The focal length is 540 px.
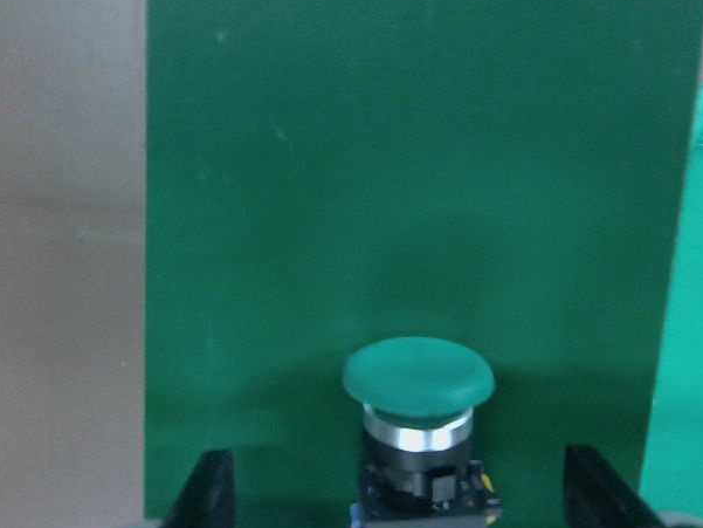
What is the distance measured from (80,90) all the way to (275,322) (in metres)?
0.125

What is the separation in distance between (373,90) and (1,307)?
171 mm

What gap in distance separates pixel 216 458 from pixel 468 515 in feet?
0.213

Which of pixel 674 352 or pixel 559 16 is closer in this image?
pixel 559 16

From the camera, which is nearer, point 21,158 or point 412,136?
point 412,136

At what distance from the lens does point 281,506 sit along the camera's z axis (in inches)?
5.82

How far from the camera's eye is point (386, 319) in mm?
139

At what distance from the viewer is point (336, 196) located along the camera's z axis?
0.436 ft

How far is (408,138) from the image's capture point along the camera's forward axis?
131mm

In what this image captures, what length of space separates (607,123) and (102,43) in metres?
0.170

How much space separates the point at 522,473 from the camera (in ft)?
0.488

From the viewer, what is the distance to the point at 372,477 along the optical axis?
0.466 feet

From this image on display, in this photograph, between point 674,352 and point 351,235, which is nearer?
point 351,235

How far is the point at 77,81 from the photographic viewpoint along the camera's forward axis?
196 mm

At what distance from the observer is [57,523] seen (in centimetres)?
22.6

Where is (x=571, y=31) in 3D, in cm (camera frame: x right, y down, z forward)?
(5.2, -5.6, 12.7)

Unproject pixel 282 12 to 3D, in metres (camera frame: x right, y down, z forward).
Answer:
(-0.016, -0.058, 0.125)

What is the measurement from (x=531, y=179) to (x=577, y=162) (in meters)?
0.012

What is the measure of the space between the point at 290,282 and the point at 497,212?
0.180 ft

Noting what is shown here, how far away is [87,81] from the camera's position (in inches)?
7.70

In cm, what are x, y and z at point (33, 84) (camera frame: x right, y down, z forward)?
(-11.5, -6.5, 19.5)
